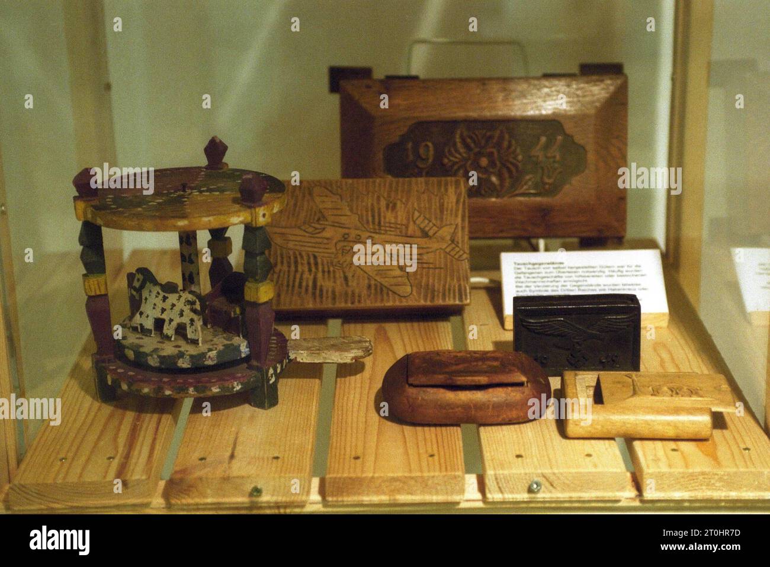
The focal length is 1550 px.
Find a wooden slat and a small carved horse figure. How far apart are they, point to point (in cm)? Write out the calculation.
Wooden slat: pixel (99, 434), depth: about 124.4 cm
Small carved horse figure: pixel (164, 306), depth: about 124.8 cm
Gap across the image: about 11.5 cm
Depth gap = 124.8 - 124.4 = 0.4 cm
Total distance = sqrt(gap across the image^2 + depth gap^2) = sqrt(11.5^2 + 0.4^2) = 11.5 cm
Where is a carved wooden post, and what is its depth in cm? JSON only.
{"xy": [95, 283], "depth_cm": 122.5}
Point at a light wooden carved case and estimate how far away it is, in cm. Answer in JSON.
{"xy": [377, 222], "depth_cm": 139.7}
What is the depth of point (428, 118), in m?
1.482
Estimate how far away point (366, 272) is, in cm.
139.8
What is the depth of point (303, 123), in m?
1.640
